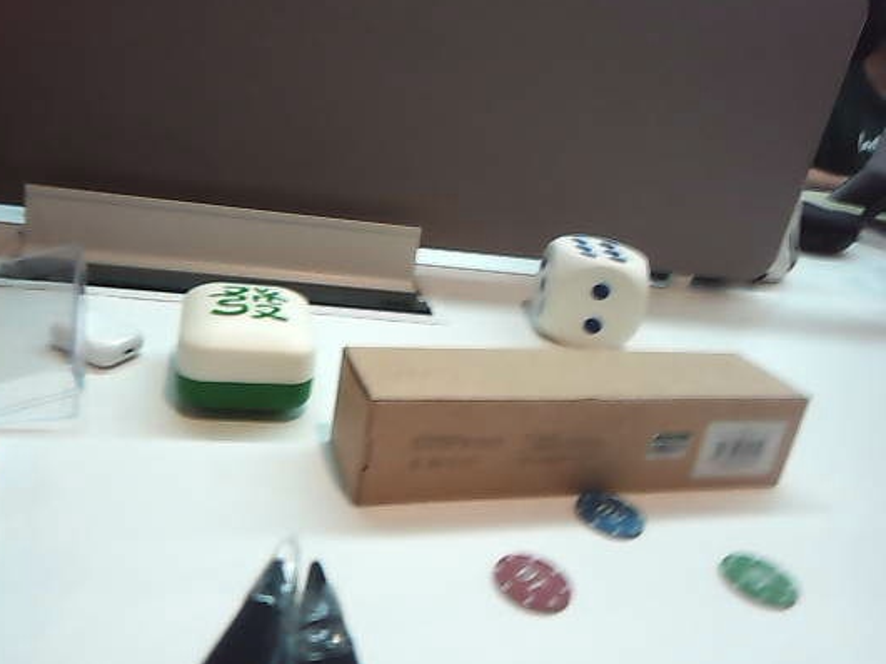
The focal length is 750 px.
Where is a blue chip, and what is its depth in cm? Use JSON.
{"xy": [616, 519], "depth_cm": 43.6}
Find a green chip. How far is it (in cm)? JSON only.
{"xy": [750, 574], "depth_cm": 40.8}
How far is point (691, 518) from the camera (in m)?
0.45
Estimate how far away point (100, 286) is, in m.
0.64
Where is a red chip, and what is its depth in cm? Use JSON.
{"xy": [524, 578], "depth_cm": 38.0}
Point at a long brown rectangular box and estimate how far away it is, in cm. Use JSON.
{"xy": [436, 424], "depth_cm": 40.9}
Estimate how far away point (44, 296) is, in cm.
60.0
